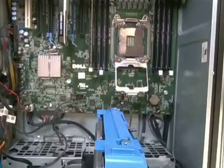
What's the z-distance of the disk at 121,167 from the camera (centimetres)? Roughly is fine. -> About 9 centimetres from the camera.
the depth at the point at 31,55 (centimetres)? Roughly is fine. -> About 44 centimetres.
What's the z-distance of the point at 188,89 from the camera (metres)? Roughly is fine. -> Maybe 0.40 metres.
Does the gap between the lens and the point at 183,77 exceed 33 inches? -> Nope.
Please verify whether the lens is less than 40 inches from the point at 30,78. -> Yep.
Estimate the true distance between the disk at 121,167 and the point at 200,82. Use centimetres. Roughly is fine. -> They're about 30 centimetres apart.
